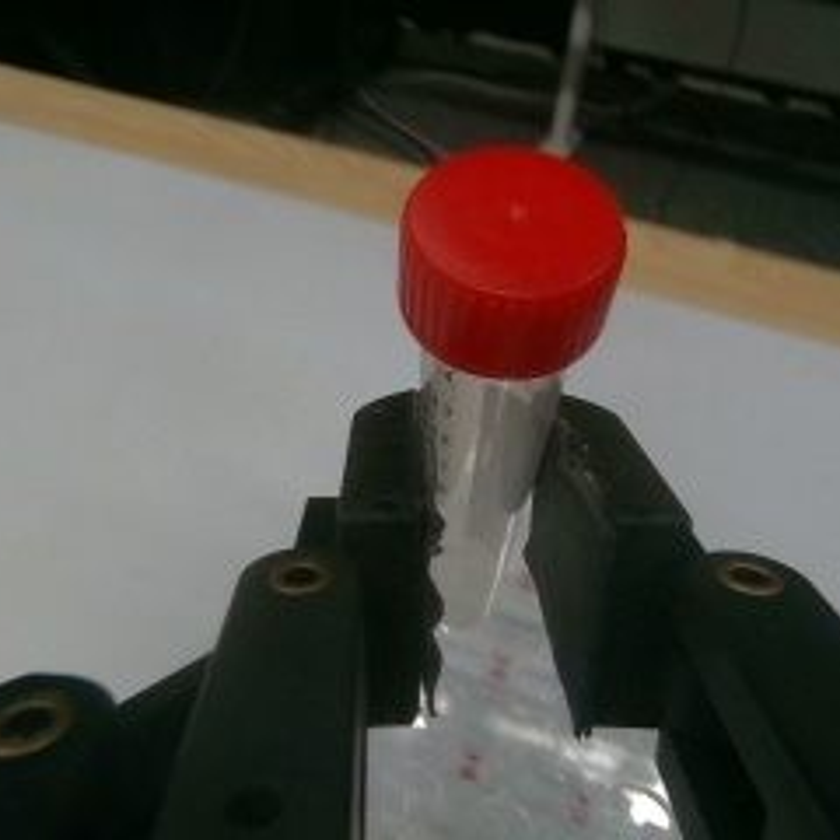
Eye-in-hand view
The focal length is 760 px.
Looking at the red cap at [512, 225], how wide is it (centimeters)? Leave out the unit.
1.6
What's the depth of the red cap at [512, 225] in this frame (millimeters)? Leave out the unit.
57
